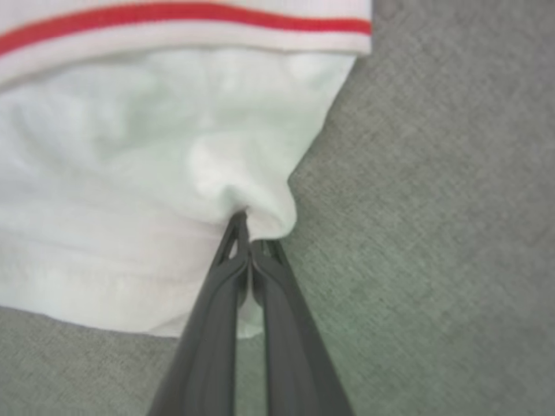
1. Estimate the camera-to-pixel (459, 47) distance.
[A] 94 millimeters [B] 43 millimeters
A
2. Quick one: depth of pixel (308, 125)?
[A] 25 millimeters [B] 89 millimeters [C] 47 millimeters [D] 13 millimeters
B
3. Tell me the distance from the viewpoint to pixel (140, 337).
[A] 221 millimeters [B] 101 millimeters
B
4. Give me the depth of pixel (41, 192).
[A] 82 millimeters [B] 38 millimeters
A
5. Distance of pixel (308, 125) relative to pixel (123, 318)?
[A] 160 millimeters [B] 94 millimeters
B
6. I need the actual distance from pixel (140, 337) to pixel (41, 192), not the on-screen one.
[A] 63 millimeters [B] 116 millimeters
A
